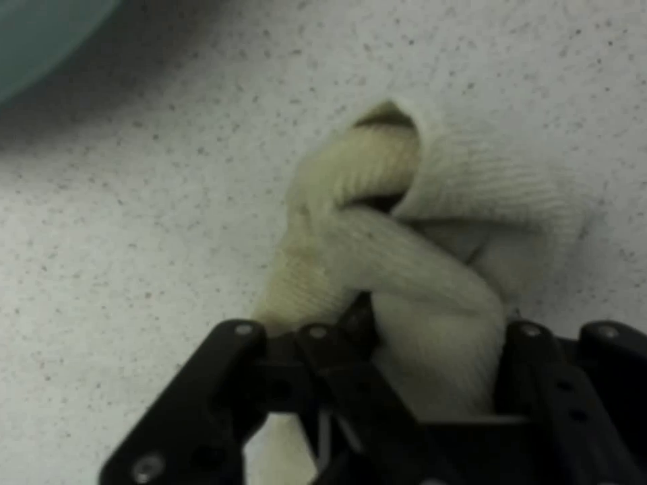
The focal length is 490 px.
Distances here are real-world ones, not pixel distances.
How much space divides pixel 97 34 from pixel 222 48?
0.04 m

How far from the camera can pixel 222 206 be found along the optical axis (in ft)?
0.53

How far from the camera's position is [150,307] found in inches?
7.21

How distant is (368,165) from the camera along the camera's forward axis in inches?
4.93

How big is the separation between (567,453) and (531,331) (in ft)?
0.15

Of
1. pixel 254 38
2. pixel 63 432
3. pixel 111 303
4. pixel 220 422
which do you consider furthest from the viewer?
pixel 63 432

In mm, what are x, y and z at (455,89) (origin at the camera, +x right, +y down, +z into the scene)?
(38, -44, 144)

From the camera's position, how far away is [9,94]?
0.368ft

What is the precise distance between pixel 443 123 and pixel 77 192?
118mm

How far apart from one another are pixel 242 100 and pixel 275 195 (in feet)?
0.10

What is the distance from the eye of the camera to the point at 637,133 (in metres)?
0.15

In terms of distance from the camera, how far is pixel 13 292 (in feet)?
0.60

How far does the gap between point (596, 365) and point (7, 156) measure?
182mm

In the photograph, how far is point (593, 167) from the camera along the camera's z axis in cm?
15.5

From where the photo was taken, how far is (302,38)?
0.14 metres

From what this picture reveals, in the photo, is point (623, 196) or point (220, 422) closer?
point (220, 422)

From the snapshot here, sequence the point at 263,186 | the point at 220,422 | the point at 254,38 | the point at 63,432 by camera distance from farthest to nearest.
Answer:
the point at 63,432 → the point at 263,186 → the point at 254,38 → the point at 220,422

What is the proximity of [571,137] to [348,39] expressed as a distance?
0.07m

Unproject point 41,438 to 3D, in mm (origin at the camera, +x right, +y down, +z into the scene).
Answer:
(-127, 89, 219)

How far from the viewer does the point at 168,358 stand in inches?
7.66

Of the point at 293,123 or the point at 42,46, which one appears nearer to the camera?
the point at 42,46

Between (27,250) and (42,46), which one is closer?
(42,46)

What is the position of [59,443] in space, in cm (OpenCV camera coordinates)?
(-12.0, 9.1, 22.0)
